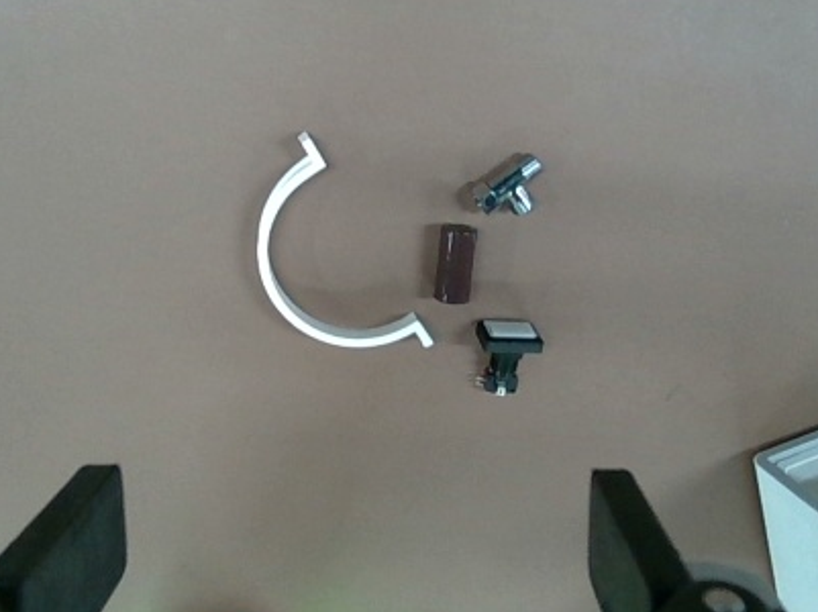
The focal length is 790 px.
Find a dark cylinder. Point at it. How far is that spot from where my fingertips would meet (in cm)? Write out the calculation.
Where the fingertips would meet: at (356, 513), depth ≈ 16.4 cm
Dark cylinder: at (455, 247), depth ≈ 63.0 cm
Forward = object depth - fingertip depth = 63.0 - 16.4 = 46.6 cm
Right of the fingertips ≈ 5.0 cm
Down from the fingertips ≈ -3.6 cm
Straight-line distance = √(forward² + right² + down²) = √(46.6² + 5.0² + (-3.6)²) = 47.0 cm
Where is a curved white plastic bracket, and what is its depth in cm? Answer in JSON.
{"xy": [406, 327], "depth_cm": 64.2}
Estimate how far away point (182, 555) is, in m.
0.674
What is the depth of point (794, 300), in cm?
72.8
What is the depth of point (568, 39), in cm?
63.4
